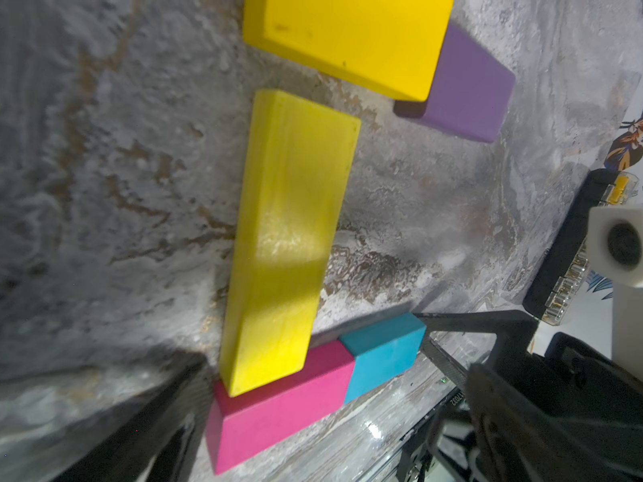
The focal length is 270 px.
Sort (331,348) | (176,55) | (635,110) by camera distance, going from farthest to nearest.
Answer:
(635,110), (331,348), (176,55)

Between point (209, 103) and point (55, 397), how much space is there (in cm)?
8.2

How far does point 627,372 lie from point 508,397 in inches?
4.72

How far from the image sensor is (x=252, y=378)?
9.7cm

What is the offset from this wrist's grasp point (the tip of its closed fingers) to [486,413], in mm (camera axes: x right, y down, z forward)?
(46, 4, -14)

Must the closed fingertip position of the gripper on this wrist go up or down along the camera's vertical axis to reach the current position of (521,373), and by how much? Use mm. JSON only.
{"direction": "down", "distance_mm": 32}

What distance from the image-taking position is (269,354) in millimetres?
96

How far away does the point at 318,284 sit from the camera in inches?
3.73

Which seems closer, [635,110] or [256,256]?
[256,256]

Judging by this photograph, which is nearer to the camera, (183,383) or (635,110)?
(183,383)

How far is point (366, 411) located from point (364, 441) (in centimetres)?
3.6

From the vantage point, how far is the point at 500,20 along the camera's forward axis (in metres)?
0.118

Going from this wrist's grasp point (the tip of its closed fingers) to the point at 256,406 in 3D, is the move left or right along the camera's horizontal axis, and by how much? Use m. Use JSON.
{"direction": "left", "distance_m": 0.029}

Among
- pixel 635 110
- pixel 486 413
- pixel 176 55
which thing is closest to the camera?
pixel 176 55

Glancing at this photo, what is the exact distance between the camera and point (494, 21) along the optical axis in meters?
0.116

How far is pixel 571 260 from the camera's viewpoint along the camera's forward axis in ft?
1.047

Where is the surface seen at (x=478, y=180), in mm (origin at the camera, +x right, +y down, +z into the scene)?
(99, -36, 162)

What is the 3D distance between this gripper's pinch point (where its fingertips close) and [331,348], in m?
0.034

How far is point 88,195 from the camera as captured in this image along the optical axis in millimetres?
63

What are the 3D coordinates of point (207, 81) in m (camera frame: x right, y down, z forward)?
(-0.027, -0.037, 0.066)

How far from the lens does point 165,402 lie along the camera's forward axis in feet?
0.260

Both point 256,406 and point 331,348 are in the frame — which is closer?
point 256,406

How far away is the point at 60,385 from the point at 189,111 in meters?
0.075

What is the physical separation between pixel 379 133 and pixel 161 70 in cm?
7.2

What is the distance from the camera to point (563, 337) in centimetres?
16.4

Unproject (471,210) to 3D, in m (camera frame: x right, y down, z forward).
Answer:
(0.099, -0.019, 0.172)
